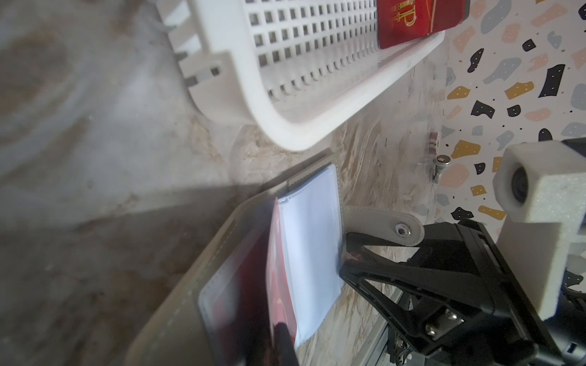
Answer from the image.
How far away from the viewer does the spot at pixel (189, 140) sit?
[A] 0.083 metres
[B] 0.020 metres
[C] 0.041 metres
A
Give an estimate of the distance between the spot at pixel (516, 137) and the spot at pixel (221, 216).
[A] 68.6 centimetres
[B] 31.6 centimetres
A
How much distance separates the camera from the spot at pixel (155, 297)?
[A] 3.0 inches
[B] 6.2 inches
A
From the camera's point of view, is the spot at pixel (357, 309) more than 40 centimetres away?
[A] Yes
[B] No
B
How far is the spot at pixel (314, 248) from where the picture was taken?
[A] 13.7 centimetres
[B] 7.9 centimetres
A
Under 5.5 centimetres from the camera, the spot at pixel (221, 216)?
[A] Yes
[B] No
B
